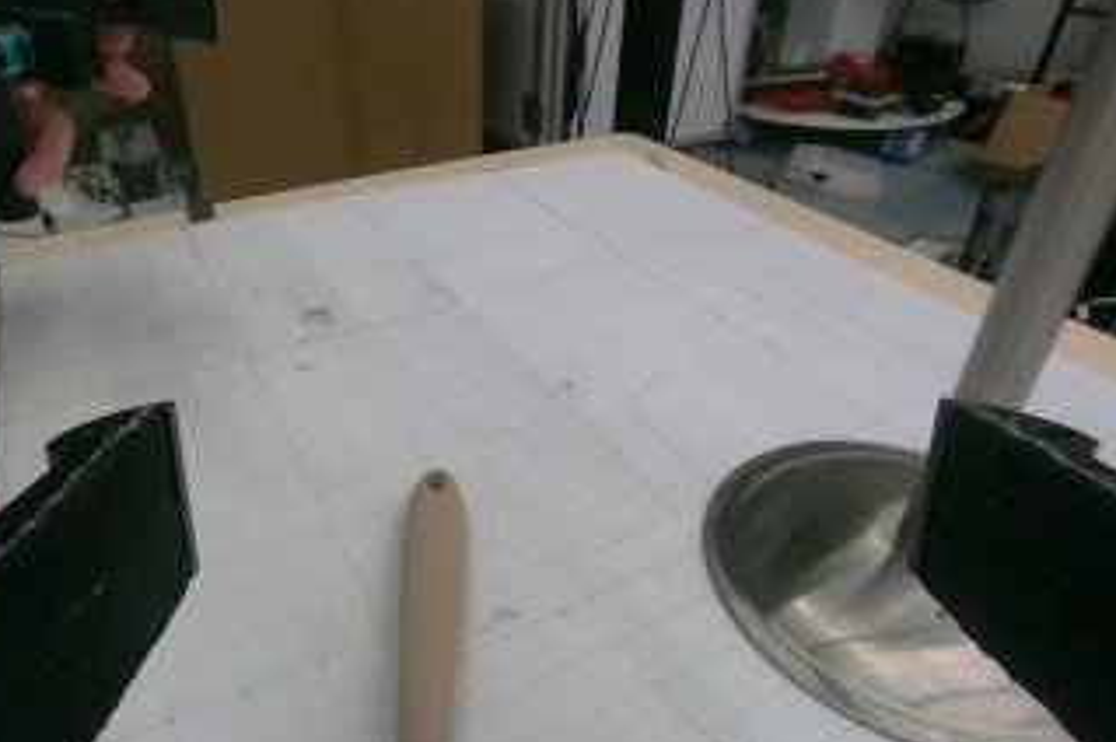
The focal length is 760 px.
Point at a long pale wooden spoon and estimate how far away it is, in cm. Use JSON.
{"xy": [428, 624], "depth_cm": 24.4}
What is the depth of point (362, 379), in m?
0.389
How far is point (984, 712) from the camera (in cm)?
22.7
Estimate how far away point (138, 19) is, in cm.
33.5
